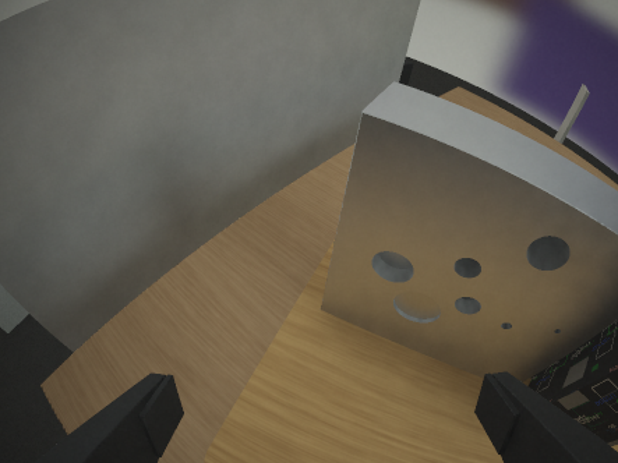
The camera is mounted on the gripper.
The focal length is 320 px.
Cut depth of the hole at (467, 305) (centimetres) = 1.1
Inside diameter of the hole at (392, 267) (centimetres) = 2.6
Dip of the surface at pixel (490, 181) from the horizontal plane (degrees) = 90
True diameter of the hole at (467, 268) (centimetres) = 1.5
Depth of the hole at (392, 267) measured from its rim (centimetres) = 1.2
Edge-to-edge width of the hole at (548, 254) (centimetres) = 2.3
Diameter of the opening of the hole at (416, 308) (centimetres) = 3.2
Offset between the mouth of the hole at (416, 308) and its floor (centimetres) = 0.3
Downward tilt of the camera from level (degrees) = 47
